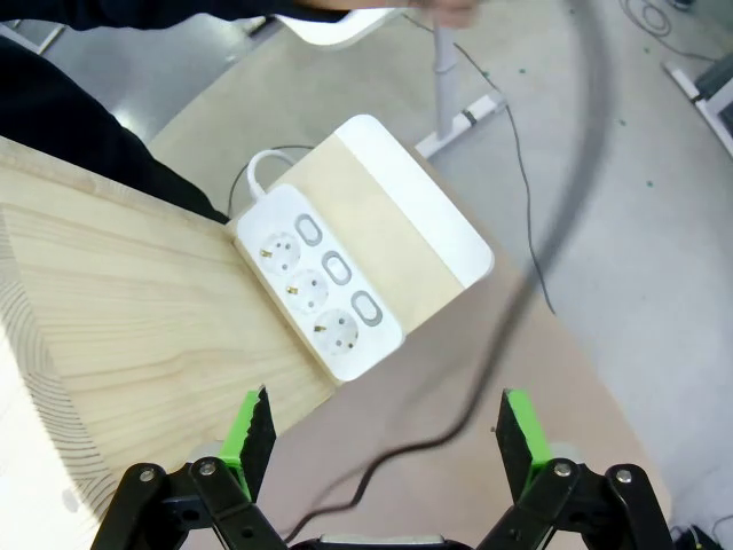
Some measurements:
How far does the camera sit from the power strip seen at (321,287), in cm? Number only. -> 34.6
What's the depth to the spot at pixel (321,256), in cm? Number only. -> 34.8
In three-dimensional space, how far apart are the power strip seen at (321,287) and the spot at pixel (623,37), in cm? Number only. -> 173.5
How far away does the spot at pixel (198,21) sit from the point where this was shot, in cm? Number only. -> 167.5
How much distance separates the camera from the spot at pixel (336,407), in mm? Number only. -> 425
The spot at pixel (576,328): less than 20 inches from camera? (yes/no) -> No.
